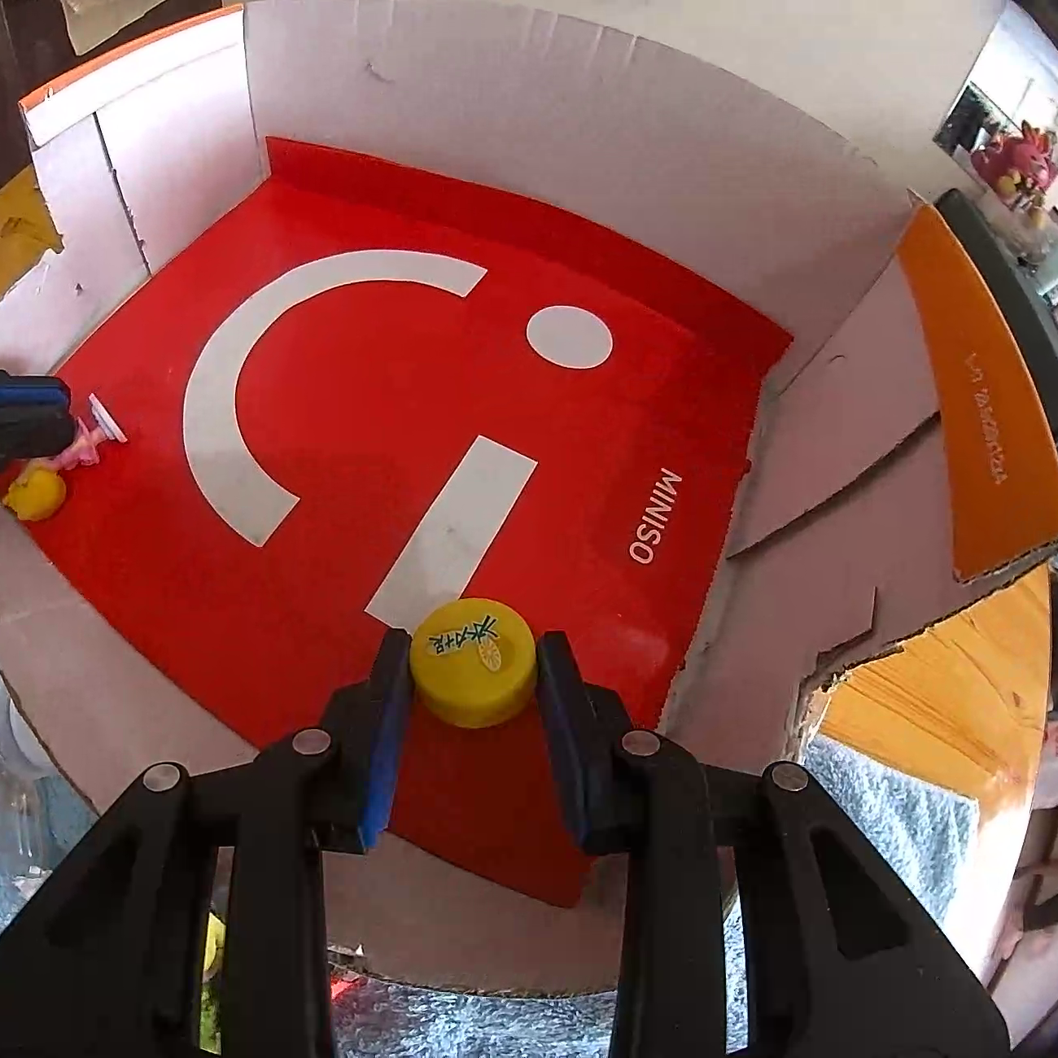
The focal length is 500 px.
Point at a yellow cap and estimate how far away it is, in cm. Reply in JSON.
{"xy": [472, 652], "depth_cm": 11.2}
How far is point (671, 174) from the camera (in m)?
0.134
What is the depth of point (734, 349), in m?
0.181
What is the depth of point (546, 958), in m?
0.099
